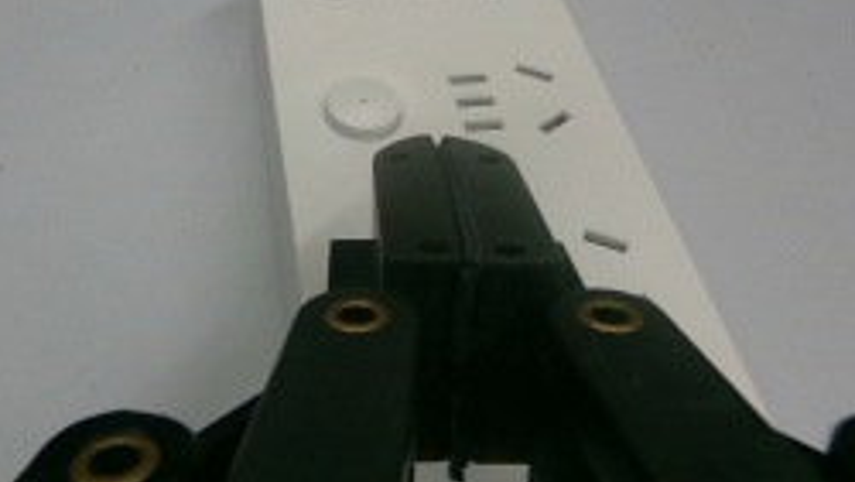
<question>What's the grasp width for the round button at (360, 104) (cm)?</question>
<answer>1.5 centimetres</answer>
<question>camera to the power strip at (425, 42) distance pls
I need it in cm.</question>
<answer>15.9 centimetres</answer>
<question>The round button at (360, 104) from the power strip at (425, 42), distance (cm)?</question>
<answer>2.6 centimetres</answer>
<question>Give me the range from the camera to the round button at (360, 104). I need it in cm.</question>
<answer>14.4 centimetres</answer>
